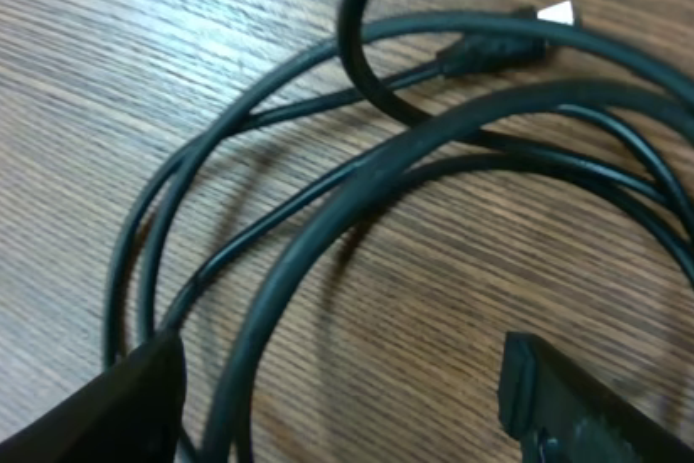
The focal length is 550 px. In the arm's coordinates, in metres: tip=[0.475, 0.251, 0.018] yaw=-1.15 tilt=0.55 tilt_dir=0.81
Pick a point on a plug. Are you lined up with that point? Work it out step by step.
Plug: at (482, 53)
Where the gripper would land: (378, 326)
Error right in the image ≈ 0.023 m
Error up in the image ≈ 0.059 m
Image right, in the arm's axes = (cos(yaw), sin(yaw)) = (cos(-1.15), sin(-1.15)) = (0.408, -0.913)
Image up, in the arm's axes = (-sin(yaw), cos(yaw)) = (0.913, 0.408)
Move = error right × image right + error up × image up = 0.023 × (0.408, -0.913) + 0.059 × (0.913, 0.408) = (0.063, 0.003) m
Target = tip + move = (0.475, 0.251) + (0.063, 0.003) = (0.538, 0.254) m
Distance to move = √(0.063² + 0.003²) = 0.063 m
Lined up (within 0.02 m)? 0.063 ≥ 0.02, so no
